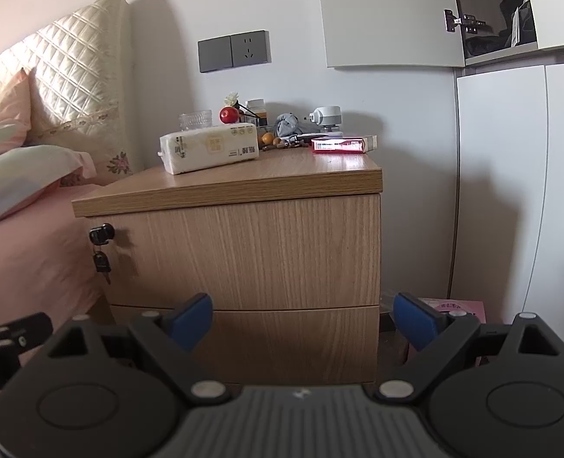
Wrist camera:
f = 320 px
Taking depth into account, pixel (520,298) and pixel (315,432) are 63.1 centimeters apart.
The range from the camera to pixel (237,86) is 72.8 centimeters.
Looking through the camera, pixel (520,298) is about 48.0 centimeters away.
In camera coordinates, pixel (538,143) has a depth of 39.1 centimeters.
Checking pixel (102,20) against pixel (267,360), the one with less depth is pixel (267,360).
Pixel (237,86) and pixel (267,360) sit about 61.7 centimeters from each other.
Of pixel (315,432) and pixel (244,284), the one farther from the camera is pixel (244,284).
